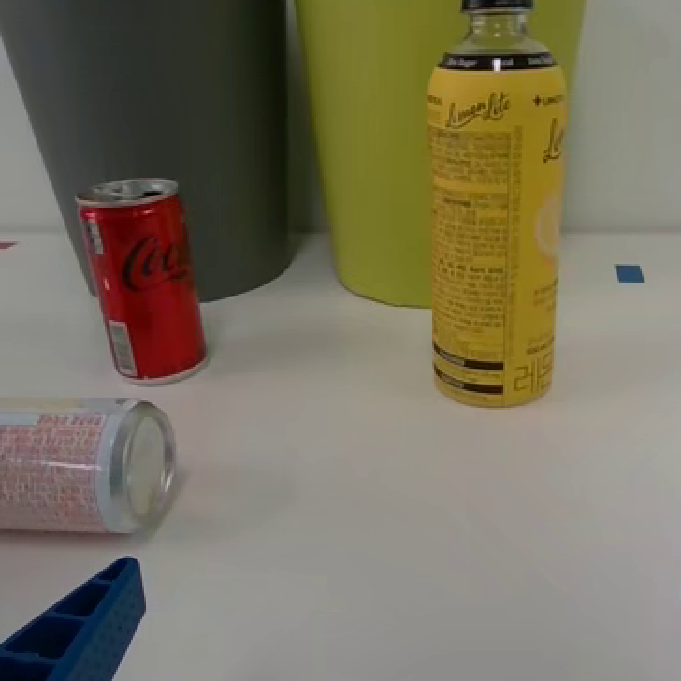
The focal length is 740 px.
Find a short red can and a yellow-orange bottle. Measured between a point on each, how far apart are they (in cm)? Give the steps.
Short red can: at (141, 279), depth: about 38.2 cm
Yellow-orange bottle: at (496, 193), depth: about 32.5 cm
Difference across the image: about 18.2 cm
Depth difference = 38.2 - 32.5 = 5.7 cm
Distance = sqrt(difference across the image^2 + depth difference^2) = sqrt(18.2^2 + 5.7^2) = 19.1 cm
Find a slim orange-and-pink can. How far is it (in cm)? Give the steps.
Pixel: (68, 466)
Opposite edges: (72, 403), (72, 534)
Size in the image = 534 - 403 = 131 px
Physical size: about 5.0 cm
Depth = focal length * physical size / size in the image = 740 * 5.0 / 131 = 28.2 cm
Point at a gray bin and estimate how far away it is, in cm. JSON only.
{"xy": [144, 107], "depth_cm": 44.8}
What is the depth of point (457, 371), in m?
0.37
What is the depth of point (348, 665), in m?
0.23
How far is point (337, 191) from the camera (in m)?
0.49
